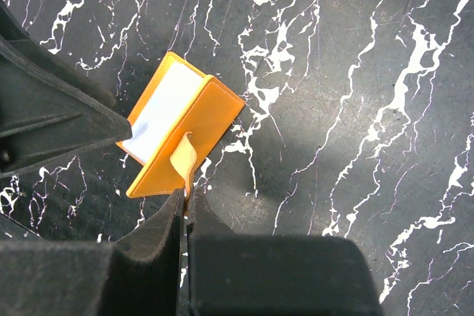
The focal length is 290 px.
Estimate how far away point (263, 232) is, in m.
0.258
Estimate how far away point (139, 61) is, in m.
0.274
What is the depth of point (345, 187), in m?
0.235
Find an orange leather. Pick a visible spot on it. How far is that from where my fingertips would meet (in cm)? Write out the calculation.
Where the fingertips would meet: at (186, 194), depth ≈ 14.9 cm
Orange leather: at (202, 124), depth ≈ 20.9 cm
Forward = object depth - fingertip depth = 20.9 - 14.9 = 6.0 cm
Right of the fingertips ≈ 0.8 cm
Down from the fingertips ≈ -4.4 cm
Distance = √(forward² + right² + down²) = √(6.0² + 0.8² + (-4.4)²) = 7.5 cm
